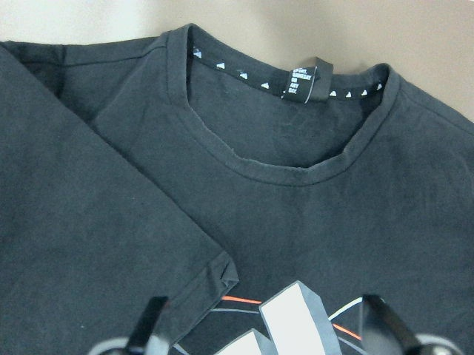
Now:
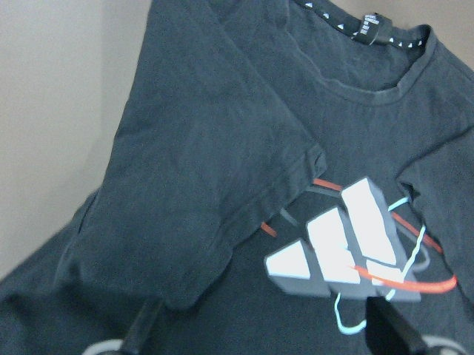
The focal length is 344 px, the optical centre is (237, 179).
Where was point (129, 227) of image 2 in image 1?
out of view
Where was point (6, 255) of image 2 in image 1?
out of view
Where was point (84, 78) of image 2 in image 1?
out of view
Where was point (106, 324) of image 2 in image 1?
out of view
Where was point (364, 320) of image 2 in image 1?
out of view
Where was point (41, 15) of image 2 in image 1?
out of view
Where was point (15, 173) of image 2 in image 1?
out of view
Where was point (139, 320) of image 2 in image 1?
on the gripper
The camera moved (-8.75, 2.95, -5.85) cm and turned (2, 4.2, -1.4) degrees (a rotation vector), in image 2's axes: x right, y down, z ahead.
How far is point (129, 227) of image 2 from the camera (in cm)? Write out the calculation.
Same point in image 1: out of view, so can't triangulate
Estimated depth ~ 21.9 cm
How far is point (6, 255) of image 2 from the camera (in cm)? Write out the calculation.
Same point in image 1: out of view, so can't triangulate
Estimated depth ~ 22.9 cm
